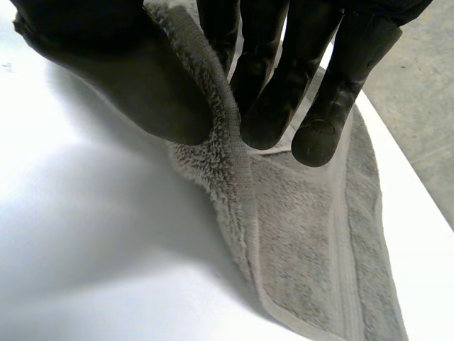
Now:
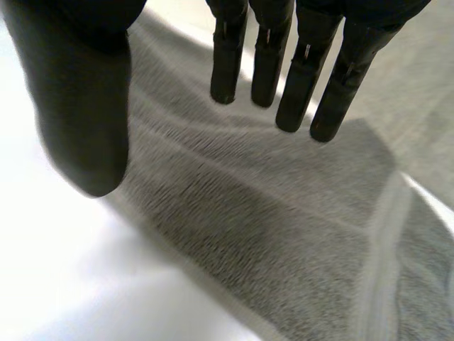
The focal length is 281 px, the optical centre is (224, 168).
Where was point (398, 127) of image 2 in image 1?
[434, 142]
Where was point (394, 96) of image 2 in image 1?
[443, 112]
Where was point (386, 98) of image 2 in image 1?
[435, 112]
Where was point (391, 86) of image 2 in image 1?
[444, 102]
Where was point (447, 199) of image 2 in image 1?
[450, 218]
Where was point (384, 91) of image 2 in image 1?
[435, 105]
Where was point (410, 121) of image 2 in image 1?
[447, 140]
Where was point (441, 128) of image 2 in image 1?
out of view
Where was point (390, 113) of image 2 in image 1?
[432, 126]
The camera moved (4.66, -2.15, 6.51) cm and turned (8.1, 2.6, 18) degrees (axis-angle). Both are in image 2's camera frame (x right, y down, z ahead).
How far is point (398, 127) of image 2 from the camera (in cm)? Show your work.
In image 1: (434, 142)
Lens distortion: small
Without the rotation = (434, 142) rotated by (-8.1, -2.6, -18) degrees = (400, 123)
Disparity in y = 123 - 127 = -4 px, too small to triangulate
Depth ≈ 57.4 cm
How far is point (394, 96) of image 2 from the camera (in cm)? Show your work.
In image 1: (443, 112)
Lens distortion: small
Without the rotation = (443, 112) rotated by (-8.1, -2.6, -18) degrees = (397, 94)
Disparity in x = 397 - 394 = 3 px, too small to triangulate
Depth ≈ 57.5 cm
